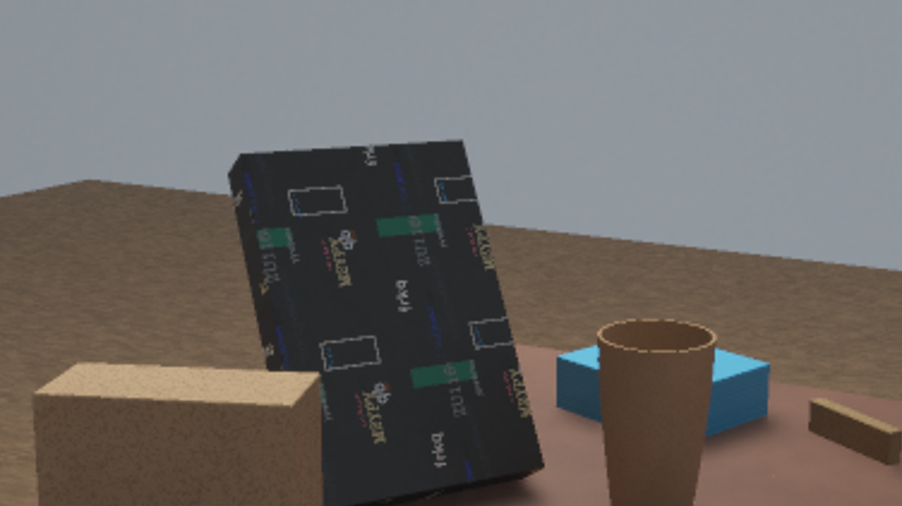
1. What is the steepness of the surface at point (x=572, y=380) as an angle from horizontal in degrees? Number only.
90
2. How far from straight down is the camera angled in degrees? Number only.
77
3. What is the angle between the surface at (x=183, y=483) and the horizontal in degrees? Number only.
90
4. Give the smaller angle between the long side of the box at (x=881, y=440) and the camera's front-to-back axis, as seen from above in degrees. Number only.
28
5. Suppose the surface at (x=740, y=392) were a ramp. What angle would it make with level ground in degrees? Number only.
90
